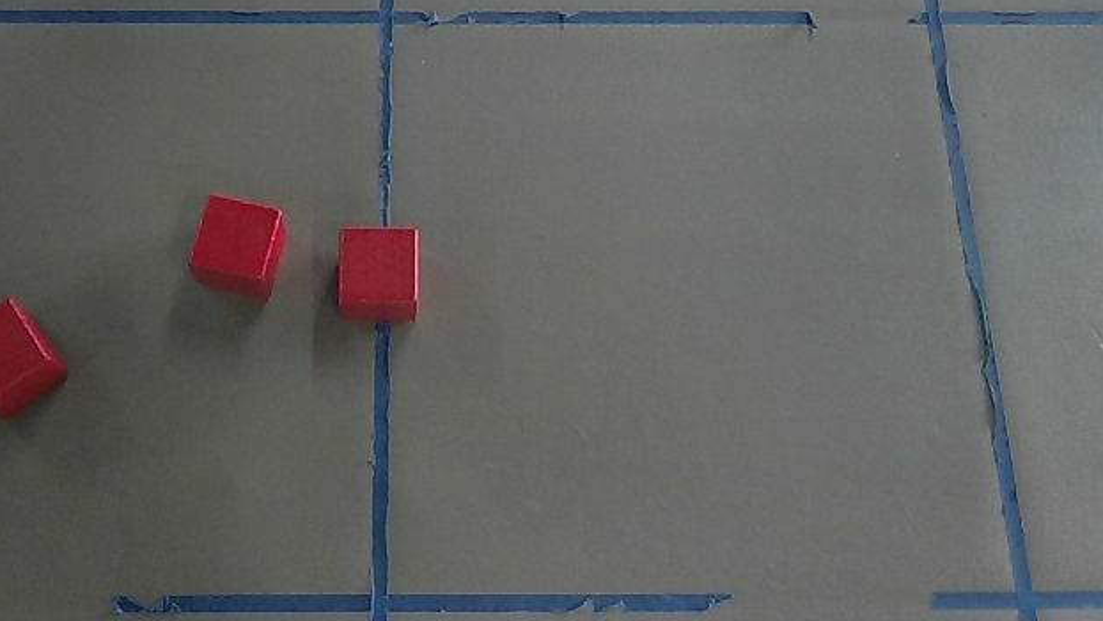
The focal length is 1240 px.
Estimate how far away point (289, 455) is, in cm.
78.7
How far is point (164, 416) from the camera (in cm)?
79.5
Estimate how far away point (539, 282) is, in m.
0.83
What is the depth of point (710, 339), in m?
0.82
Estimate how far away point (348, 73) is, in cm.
88.4
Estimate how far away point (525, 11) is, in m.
0.90
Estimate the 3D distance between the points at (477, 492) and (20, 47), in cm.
44.6
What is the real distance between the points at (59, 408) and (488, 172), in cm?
32.3
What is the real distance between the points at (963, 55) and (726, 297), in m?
0.26
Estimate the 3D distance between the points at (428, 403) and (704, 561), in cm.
19.6
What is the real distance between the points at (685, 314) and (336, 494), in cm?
25.6
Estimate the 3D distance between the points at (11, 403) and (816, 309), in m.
0.53
